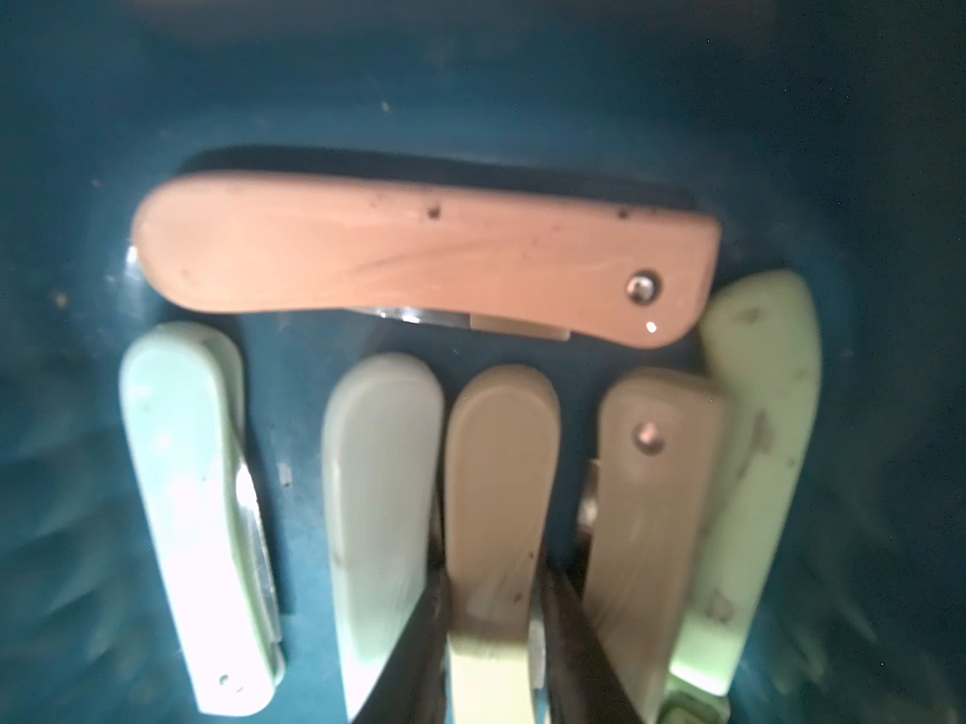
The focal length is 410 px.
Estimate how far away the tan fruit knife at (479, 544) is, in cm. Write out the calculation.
Actual span: about 2.0 cm
Edges: (444, 543), (540, 546)
Span in the image = sqrt((540 - 444)^2 + (546 - 543)^2) = 96 px
Distance from the camera = focal length * actual span / span in the image = 410 * 2.0 / 96 = 8.5 cm
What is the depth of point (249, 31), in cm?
6.5
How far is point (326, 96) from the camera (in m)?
0.069
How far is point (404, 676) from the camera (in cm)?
6.5
